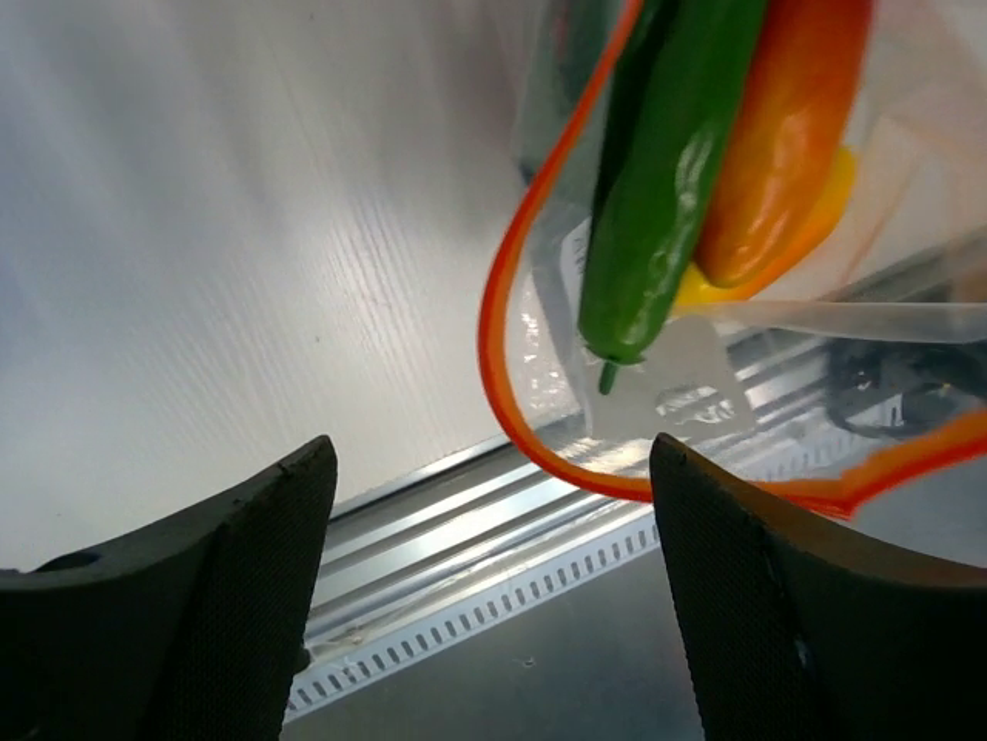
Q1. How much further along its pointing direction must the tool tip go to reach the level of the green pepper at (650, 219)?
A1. Approximately 2.9 in.

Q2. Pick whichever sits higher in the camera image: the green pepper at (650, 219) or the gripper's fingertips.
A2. The green pepper at (650, 219) is higher in the camera image.

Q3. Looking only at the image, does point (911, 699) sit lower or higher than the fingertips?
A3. Point (911, 699) is lower in the image.

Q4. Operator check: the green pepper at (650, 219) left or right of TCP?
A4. Confirmed: right.

